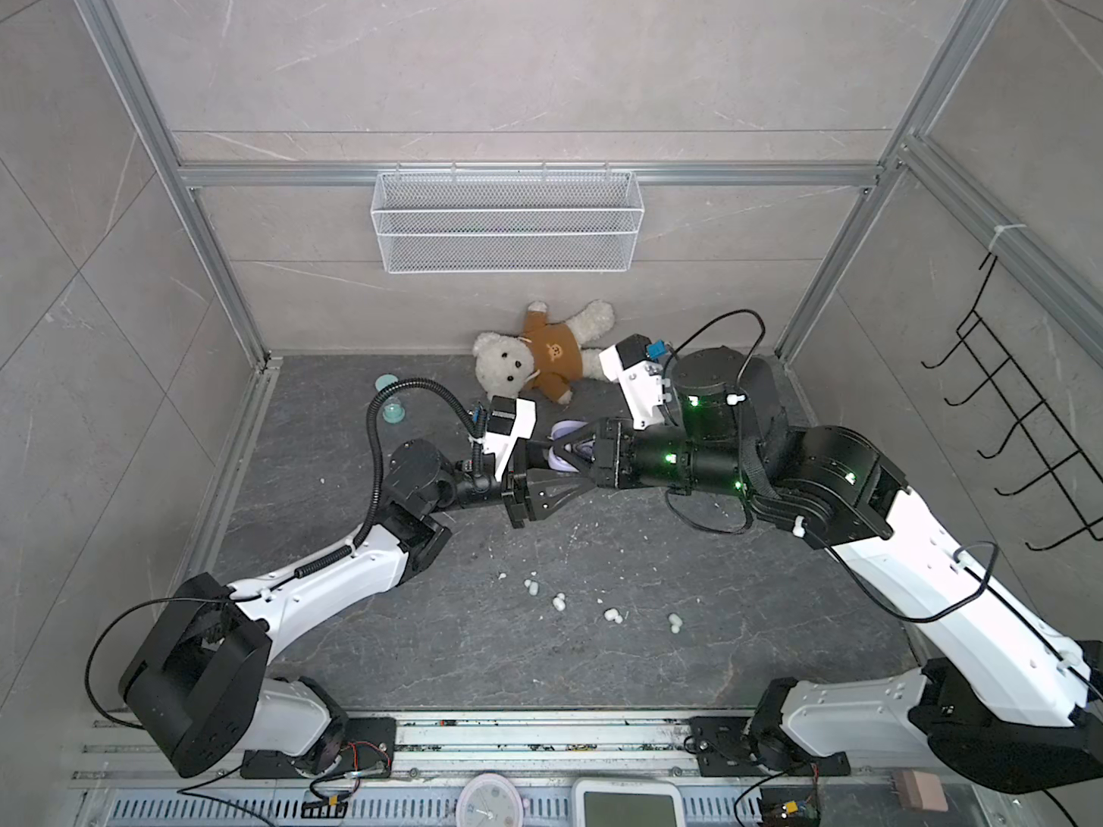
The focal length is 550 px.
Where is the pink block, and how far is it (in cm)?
(919, 789), 70.1 cm
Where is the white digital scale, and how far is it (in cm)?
(631, 802), 68.1 cm
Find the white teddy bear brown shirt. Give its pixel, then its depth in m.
(506, 365), 1.089 m
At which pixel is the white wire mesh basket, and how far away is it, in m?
(415, 217), 0.919 m
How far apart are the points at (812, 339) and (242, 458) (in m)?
1.214
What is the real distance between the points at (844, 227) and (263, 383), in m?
1.206
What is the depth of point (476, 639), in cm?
84.5
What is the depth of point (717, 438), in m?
0.433
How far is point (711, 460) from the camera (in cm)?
46.0
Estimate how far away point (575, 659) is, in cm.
83.1
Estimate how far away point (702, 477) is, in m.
0.468
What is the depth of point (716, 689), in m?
0.802
